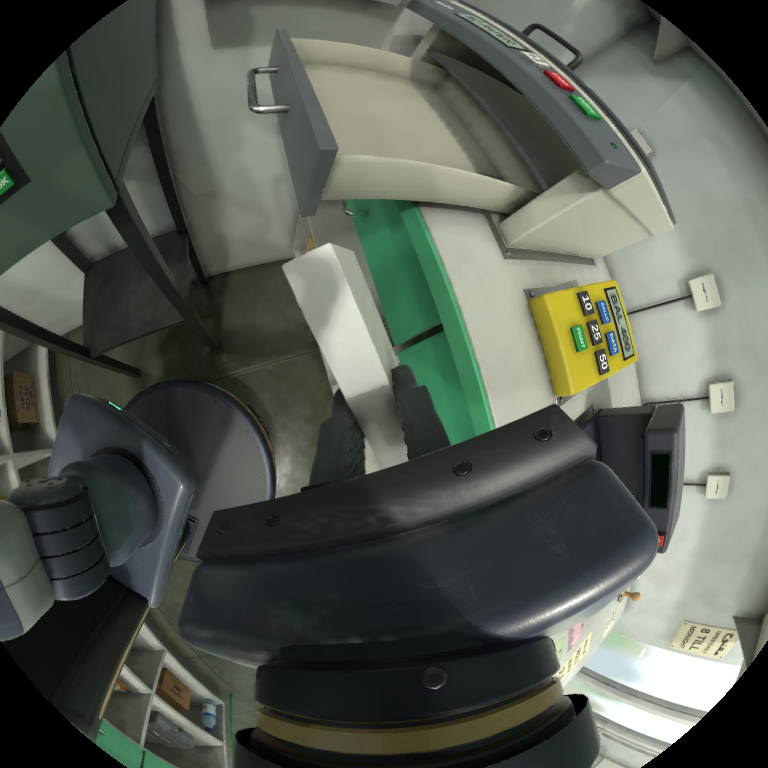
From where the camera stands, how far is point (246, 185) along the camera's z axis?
0.564 metres

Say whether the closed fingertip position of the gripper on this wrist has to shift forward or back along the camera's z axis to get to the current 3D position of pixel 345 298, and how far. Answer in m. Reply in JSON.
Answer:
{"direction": "back", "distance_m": 0.050}

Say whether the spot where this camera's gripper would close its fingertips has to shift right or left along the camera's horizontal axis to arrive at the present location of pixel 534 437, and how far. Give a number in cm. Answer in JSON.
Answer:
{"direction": "right", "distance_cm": 3.9}

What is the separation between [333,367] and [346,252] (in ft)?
0.287

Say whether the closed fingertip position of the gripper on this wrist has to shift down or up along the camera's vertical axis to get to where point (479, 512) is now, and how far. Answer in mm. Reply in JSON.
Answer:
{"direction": "down", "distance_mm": 21}

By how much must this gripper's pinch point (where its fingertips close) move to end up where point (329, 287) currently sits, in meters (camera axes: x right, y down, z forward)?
(-0.017, -0.042, -0.052)

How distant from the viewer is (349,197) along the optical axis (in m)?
0.209

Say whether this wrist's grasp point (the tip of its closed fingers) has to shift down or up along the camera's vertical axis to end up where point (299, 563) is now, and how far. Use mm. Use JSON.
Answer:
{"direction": "down", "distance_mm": 35}

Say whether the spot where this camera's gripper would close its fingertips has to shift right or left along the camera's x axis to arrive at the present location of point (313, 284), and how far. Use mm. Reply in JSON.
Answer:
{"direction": "left", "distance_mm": 24}

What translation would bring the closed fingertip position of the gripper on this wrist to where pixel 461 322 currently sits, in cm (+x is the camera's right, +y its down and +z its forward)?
(8.2, -6.6, 11.2)

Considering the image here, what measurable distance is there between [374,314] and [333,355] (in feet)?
0.344

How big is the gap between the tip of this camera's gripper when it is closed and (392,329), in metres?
0.295

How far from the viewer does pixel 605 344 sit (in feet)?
0.958

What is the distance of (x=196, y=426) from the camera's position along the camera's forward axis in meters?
0.668

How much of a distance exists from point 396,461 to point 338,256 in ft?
0.346

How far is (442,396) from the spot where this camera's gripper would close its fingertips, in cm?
22.6

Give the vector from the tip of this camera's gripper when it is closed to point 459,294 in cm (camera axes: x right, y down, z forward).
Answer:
(8.2, -9.6, 11.3)

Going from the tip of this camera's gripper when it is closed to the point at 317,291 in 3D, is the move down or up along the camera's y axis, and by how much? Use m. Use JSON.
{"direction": "up", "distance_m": 0.041}

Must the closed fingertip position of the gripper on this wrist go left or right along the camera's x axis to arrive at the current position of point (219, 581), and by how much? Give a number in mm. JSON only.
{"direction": "left", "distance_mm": 37}

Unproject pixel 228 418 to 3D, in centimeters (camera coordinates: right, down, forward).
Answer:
(-44.6, 9.9, 70.9)
